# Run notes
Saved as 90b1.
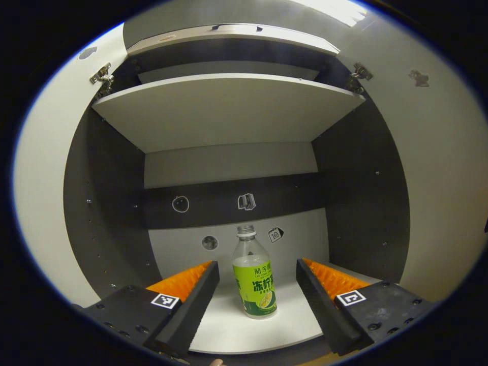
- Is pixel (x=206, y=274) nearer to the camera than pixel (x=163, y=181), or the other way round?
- pixel (x=206, y=274)
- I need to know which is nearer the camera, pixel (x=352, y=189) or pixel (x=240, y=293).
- pixel (x=240, y=293)
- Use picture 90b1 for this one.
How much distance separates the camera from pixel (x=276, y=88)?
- 220 mm
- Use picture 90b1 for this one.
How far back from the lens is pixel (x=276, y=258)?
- 391 mm
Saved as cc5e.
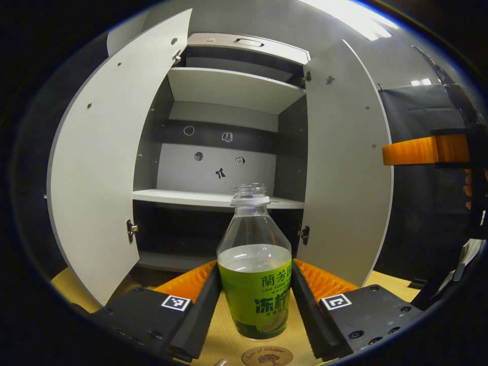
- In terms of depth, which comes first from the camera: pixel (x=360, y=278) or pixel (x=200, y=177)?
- pixel (x=360, y=278)
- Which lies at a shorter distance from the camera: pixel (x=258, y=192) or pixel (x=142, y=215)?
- pixel (x=258, y=192)
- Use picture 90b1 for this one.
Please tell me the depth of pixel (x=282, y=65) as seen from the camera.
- 302 mm
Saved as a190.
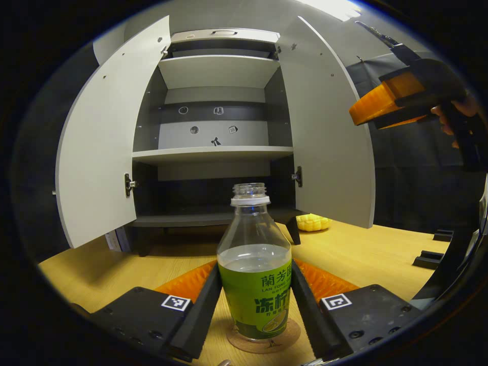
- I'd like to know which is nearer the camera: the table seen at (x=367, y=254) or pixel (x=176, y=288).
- pixel (x=176, y=288)
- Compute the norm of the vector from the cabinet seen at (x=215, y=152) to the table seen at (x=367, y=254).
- 552 mm
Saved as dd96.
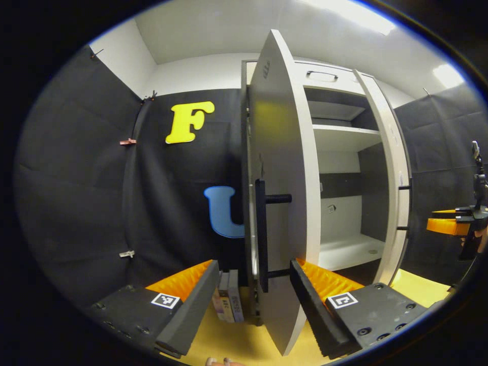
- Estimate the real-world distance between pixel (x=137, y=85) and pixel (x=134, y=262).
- 1499 mm
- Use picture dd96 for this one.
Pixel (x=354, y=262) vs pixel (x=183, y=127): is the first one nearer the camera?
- yes
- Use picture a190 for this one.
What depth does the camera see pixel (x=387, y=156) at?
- 707 mm
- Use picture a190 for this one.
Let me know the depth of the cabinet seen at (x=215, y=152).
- 428 mm
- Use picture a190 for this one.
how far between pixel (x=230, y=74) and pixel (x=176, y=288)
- 815 mm
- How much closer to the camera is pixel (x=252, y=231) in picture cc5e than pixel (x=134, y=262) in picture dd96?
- 619 mm
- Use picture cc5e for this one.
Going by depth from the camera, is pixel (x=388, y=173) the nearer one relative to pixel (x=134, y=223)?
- yes
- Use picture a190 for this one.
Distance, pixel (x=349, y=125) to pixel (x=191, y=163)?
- 551 mm
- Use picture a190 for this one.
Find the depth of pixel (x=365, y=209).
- 220 mm
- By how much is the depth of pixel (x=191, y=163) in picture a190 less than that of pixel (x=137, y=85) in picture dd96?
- 288 mm
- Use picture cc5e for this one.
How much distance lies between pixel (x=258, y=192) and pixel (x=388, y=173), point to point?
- 254 mm
